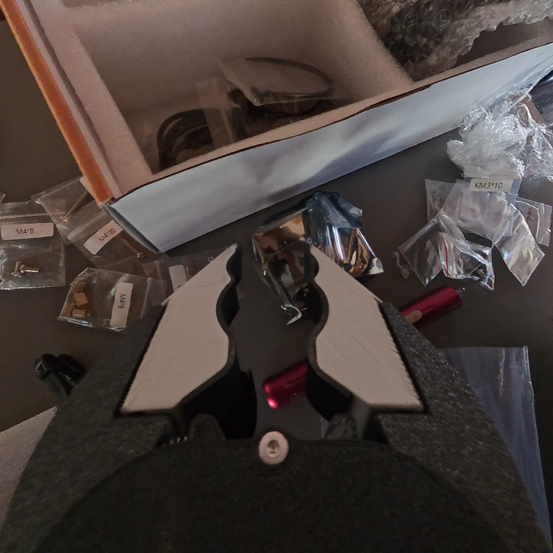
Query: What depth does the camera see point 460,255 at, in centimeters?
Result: 22.3cm.
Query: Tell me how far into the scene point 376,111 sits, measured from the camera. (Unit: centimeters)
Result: 14.3cm.
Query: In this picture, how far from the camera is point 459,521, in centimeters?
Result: 4.3cm.
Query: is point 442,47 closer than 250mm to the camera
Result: Yes.
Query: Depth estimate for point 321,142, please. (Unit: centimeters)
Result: 14.8cm.
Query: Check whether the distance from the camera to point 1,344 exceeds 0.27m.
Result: No.
